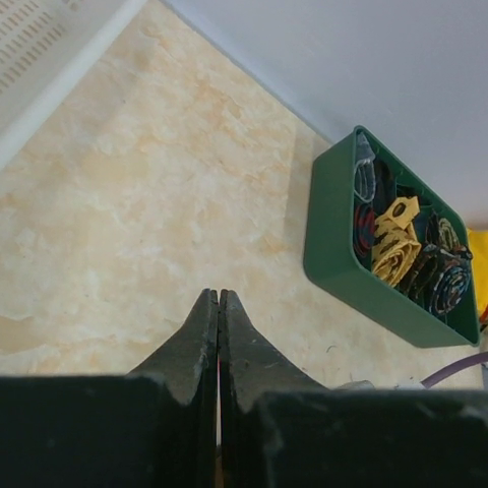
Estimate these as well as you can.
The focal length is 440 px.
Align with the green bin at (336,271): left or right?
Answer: Looks like right.
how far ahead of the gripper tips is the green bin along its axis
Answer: Approx. 9.3 inches.
